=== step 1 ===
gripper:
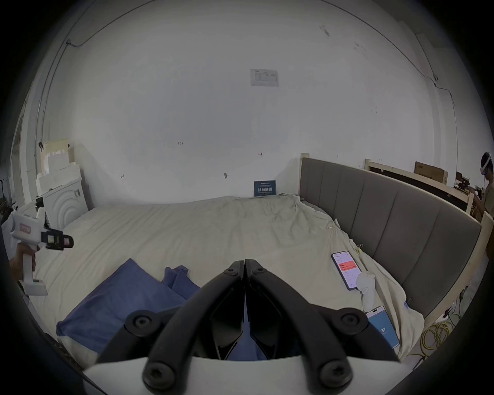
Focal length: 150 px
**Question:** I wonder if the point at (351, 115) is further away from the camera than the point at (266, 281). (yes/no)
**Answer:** Yes

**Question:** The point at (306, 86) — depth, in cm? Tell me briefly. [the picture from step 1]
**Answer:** The depth is 92.2 centimetres.

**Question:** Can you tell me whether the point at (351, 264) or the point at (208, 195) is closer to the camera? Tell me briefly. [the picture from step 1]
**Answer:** Closer: the point at (351, 264)

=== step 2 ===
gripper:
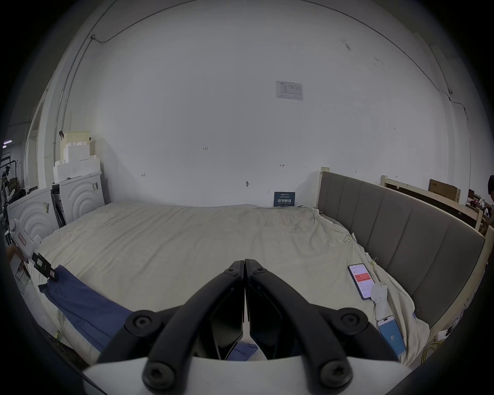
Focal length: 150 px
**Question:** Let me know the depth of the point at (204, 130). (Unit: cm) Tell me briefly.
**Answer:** Roughly 104.8 centimetres from the viewpoint.

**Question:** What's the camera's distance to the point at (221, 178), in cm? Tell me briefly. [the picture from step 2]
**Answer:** 115.0 centimetres or so.

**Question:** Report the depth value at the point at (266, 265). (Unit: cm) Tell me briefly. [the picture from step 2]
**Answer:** Looks like 50.0 centimetres.

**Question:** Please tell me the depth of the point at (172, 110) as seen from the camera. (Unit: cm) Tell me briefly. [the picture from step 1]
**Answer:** The depth is 90.7 centimetres.

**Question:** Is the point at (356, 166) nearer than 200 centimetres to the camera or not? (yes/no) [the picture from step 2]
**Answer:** Yes

